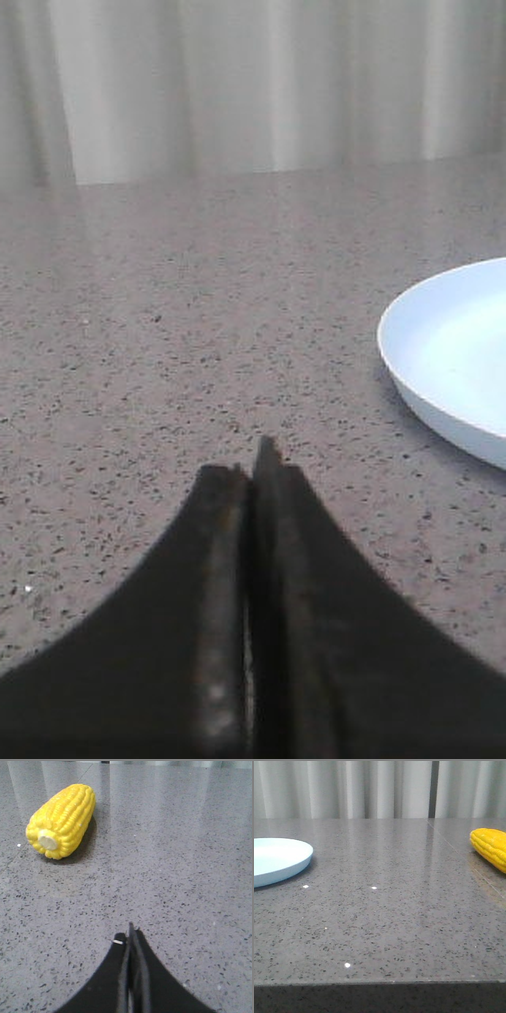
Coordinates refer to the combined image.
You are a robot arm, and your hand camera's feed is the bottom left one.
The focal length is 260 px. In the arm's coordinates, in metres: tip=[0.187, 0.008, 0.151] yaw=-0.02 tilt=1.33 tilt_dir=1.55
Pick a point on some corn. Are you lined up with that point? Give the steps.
Corn: at (63, 820)
Where the gripper would land if it went straight down: (133, 1007)
Offset right in the image ~ -0.061 m
Offset up in the image ~ 0.153 m
Image right, in the arm's axes = (cos(yaw), sin(yaw)) = (cos(-0.02), sin(-0.02)) = (1.000, -0.020)
Image up, in the arm's axes = (-sin(yaw), cos(yaw)) = (0.020, 1.000)
Move = offset right * image right + offset up * image up = -0.061 * (1.000, -0.020) + 0.153 * (0.020, 1.000) = (-0.058, 0.154) m
Target = tip + move = (0.187, 0.008) + (-0.058, 0.154) = (0.129, 0.162) m
Length of the move = sqrt((-0.058)**2 + 0.154**2) = 0.165 m
Lined up (within 0.02 m)? 0.165 >= 0.02, so no
